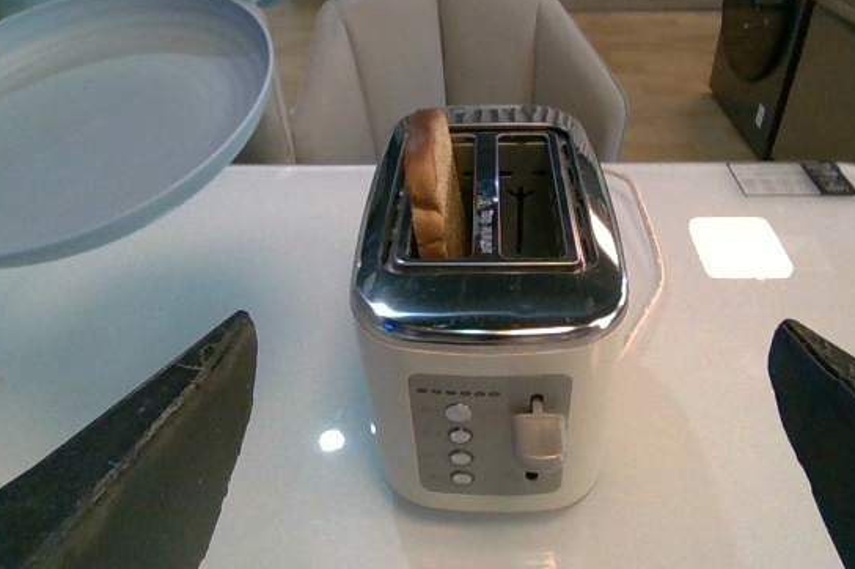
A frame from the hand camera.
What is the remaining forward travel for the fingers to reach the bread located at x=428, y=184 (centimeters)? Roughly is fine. Roughly 24 cm.
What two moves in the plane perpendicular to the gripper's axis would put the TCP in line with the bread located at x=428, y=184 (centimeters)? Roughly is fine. The sideways and vertical offset from the gripper's axis to the bread located at x=428, y=184 is 3 cm left and 11 cm down.
